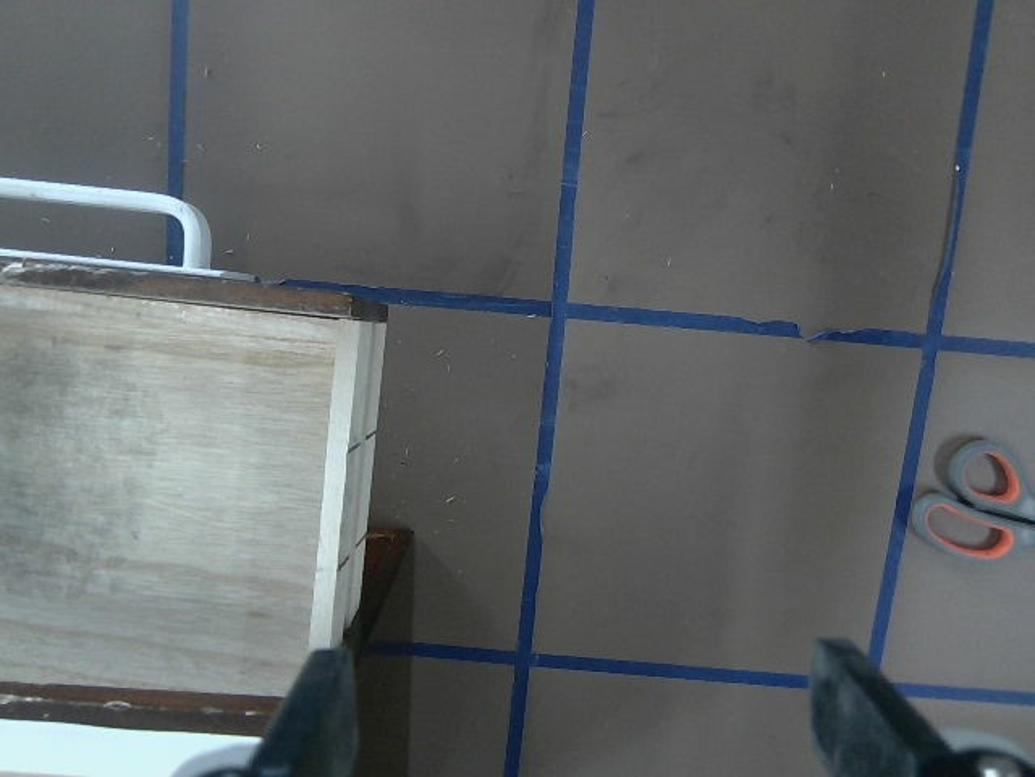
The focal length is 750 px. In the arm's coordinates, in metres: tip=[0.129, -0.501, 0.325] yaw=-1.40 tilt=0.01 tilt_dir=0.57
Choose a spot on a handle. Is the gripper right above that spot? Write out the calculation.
Handle: at (1014, 501)
Spot straight below the gripper: (545, 431)
Error right in the picture ≈ 0.303 m
Error up in the picture ≈ -0.050 m
Picture right, in the arm's axes = (cos(yaw), sin(yaw)) = (cos(-1.40), sin(-1.40)) = (0.170, -0.985)
Picture up, in the arm's axes = (-sin(yaw), cos(yaw)) = (0.985, 0.170)
Move = error right × picture right + error up × picture up = 0.303 × (0.170, -0.985) + (-0.050) × (0.985, 0.170) = (0.002, -0.307) m
Target = tip + move = (0.129, -0.501) + (0.002, -0.307) = (0.131, -0.808) m
Distance to move = √(0.002² + (-0.307)²) = 0.307 m
Lined up (within 0.02 m)? 0.307 ≥ 0.02, so no
